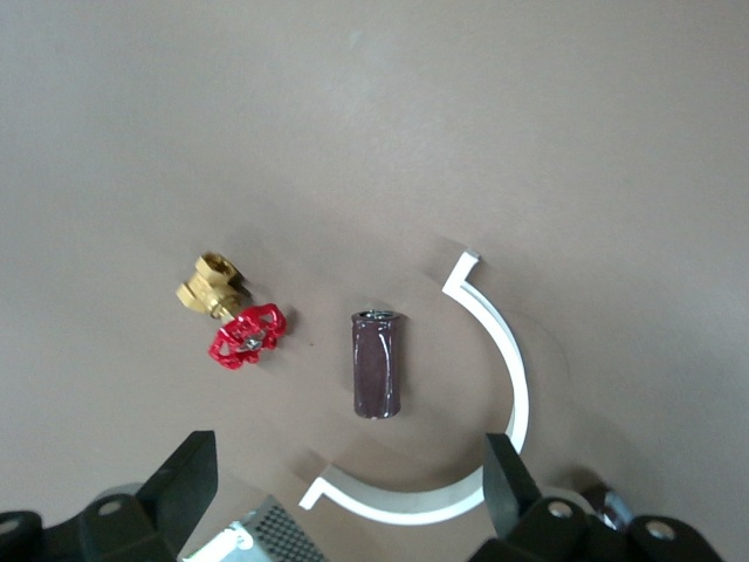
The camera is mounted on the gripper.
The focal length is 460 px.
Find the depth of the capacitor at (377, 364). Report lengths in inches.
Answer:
The depth is 10.8 in.
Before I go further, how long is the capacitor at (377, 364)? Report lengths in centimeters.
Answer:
Roughly 6.6 cm at its longest.
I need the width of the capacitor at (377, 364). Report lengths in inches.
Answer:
It measures about 1.1 in.
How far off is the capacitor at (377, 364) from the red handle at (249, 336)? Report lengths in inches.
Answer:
approx 3.2 in
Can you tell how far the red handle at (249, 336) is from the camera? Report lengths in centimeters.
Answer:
27.9 cm or so.
